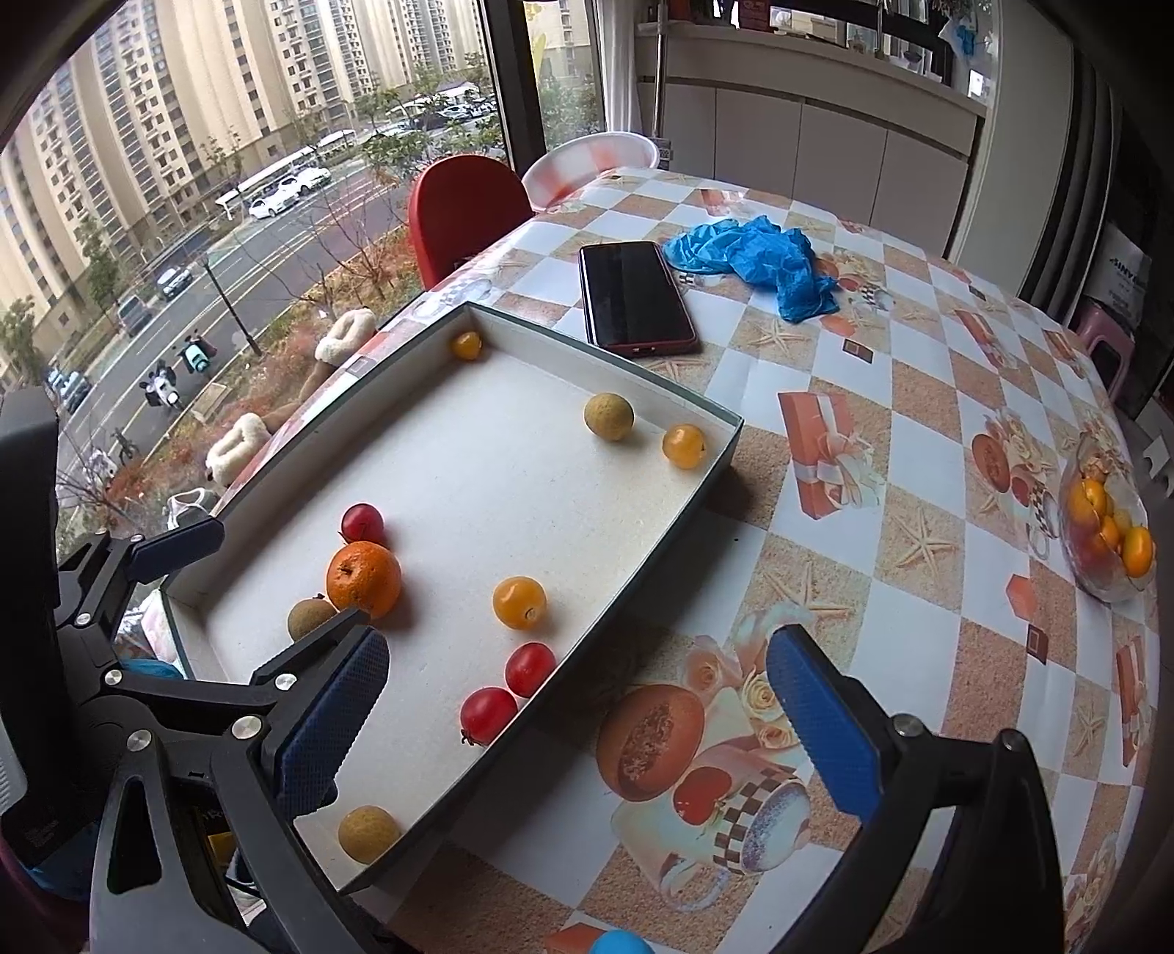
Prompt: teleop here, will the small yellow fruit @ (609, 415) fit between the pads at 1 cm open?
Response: No

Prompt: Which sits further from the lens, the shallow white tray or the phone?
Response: The phone

